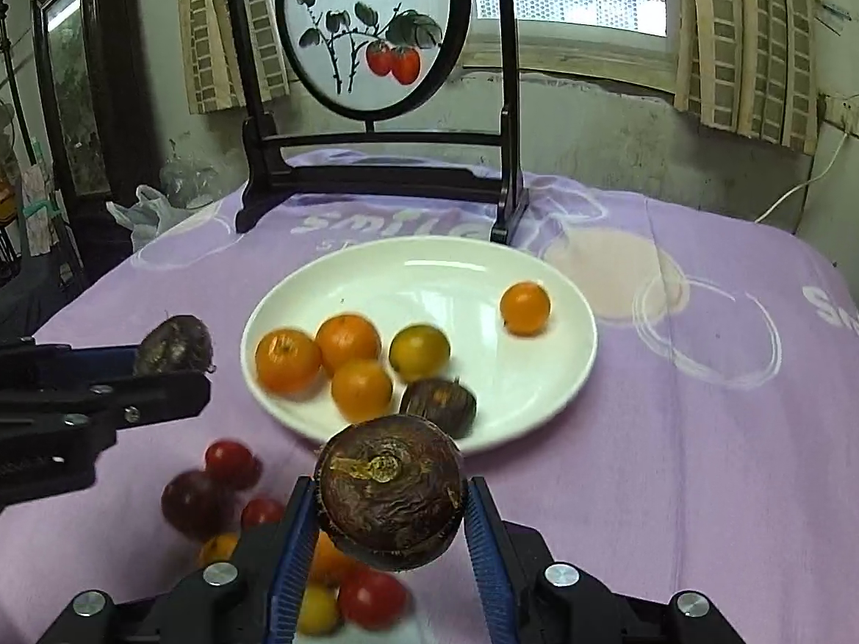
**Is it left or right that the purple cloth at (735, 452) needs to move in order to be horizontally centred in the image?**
left

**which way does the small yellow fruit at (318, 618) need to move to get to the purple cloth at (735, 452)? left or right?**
right

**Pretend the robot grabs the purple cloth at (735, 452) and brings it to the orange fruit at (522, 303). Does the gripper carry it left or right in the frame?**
left

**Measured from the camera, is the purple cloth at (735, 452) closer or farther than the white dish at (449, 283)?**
closer

